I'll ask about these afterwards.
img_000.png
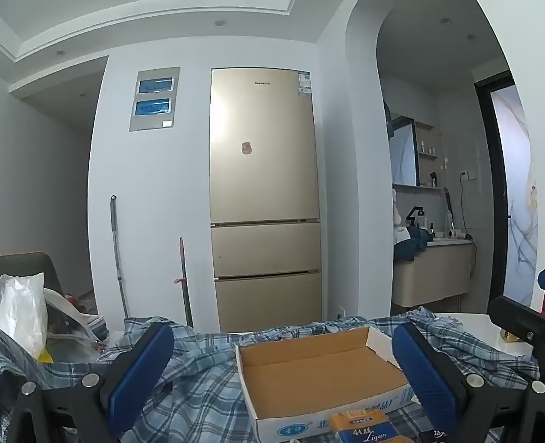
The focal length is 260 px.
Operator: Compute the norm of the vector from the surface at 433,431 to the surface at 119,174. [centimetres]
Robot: Close to 193 cm.
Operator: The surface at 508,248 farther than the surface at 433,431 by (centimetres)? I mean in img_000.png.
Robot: by 122 cm
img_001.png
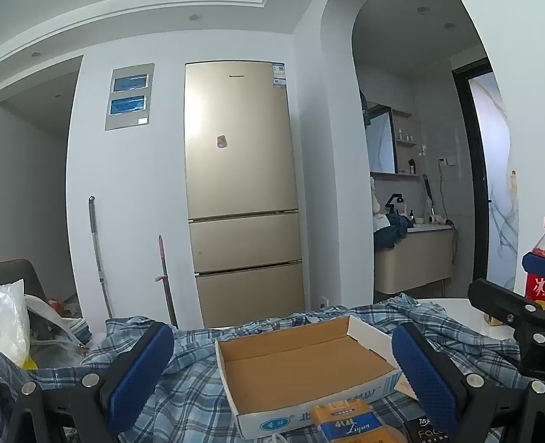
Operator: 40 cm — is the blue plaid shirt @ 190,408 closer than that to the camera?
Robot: yes
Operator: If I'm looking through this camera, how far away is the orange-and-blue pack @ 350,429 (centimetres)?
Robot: Looks like 17 cm.
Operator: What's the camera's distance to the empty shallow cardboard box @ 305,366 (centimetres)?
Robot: The depth is 35 cm.
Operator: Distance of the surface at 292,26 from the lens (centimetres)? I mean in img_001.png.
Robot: The camera is 169 cm from the surface at 292,26.
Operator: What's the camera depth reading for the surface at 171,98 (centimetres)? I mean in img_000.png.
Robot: Estimated at 163 cm.
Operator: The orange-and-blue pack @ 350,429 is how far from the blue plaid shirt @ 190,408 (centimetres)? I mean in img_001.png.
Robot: About 20 cm, straight-line.
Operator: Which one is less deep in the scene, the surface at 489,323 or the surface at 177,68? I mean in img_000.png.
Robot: Should be the surface at 489,323.
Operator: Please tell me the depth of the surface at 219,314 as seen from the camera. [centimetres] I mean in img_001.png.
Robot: Depth: 119 cm.
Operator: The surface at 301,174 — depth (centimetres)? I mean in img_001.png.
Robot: Its depth is about 185 cm.
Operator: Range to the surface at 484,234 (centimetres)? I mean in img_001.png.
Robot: The depth is 155 cm.
